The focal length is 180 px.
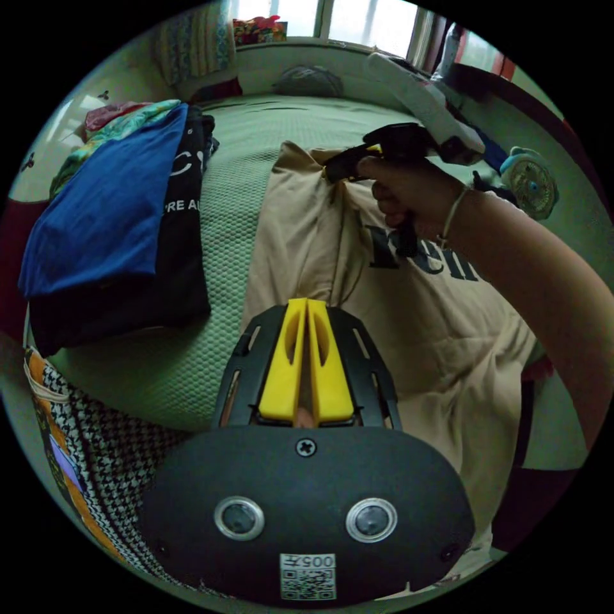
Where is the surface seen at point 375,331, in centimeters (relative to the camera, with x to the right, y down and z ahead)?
(9.0, 2.7, 23.1)

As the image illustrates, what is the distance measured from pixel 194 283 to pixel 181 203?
0.121 meters

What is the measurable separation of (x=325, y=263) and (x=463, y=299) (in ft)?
0.846

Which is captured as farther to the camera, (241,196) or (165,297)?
(241,196)

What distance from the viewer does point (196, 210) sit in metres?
0.207

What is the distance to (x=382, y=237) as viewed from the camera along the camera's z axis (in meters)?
0.275

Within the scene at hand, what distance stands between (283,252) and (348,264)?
0.319ft

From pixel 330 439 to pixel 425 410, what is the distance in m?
0.245

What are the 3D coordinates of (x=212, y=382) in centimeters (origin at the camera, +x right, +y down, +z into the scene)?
(-13.0, 9.6, 21.1)

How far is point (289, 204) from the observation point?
27.3 cm

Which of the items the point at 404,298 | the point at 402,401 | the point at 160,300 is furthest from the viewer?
the point at 404,298

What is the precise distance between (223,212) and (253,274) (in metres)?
0.141

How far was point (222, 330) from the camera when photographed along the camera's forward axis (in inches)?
8.93

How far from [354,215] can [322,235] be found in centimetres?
7.4

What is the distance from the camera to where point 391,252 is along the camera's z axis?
0.875 ft

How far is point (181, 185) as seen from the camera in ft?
0.610

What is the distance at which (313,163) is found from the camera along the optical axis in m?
0.305

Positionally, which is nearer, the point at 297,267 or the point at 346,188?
the point at 297,267

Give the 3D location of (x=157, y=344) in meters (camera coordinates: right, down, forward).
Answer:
(-0.225, 0.049, 0.208)

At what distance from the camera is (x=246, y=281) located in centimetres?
24.4

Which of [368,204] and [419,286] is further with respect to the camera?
[368,204]

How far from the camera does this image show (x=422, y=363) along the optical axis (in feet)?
0.726

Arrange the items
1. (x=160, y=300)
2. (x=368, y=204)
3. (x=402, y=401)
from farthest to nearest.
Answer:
(x=368, y=204) → (x=402, y=401) → (x=160, y=300)
